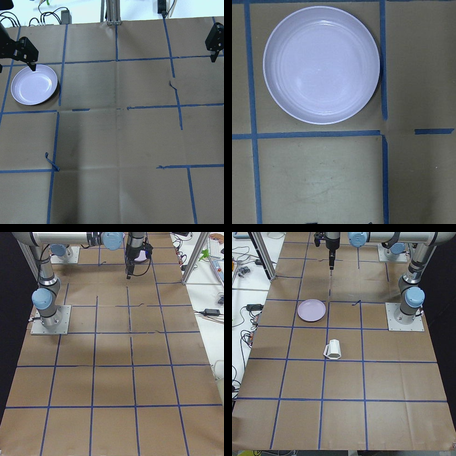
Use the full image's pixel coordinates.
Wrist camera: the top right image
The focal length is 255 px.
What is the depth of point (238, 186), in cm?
48.1
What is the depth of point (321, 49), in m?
0.459
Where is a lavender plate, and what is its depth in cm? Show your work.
Pixel: (322, 65)
Edges: (263, 65), (379, 65)
Apparent span = 379 - 263 = 116 px
Actual span ~ 20.2 cm
Distance from the camera = focal length * actual span / apparent span = 255 * 20.2 / 116 = 44.4 cm
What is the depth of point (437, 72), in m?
0.471
